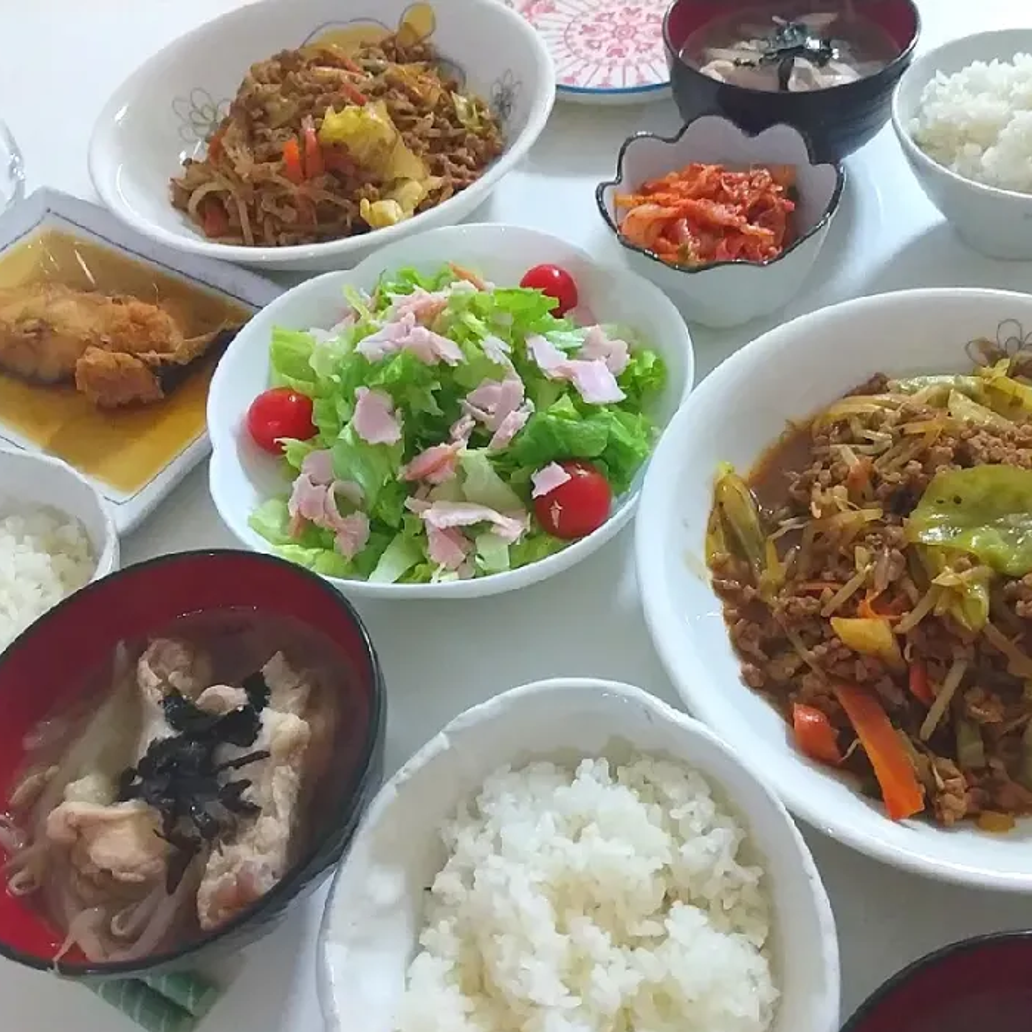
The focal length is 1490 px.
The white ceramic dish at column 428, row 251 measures 168 millimeters across.
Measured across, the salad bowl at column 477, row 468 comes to 163 millimeters.
